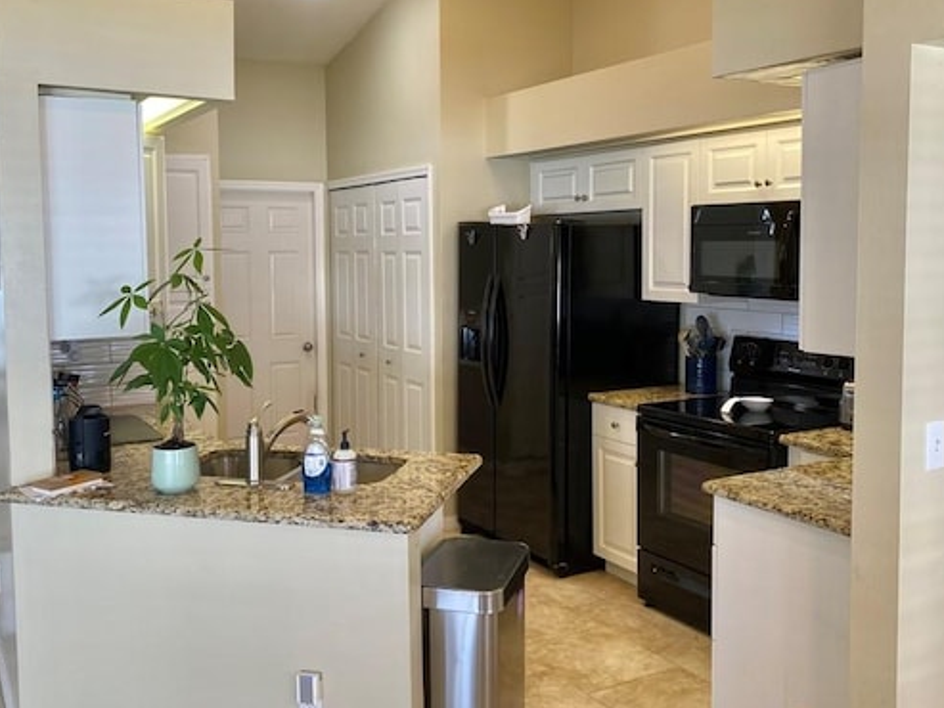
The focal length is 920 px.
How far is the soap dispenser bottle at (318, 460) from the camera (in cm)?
250.4
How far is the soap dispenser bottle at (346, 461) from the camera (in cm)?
253.7
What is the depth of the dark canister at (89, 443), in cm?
280.5
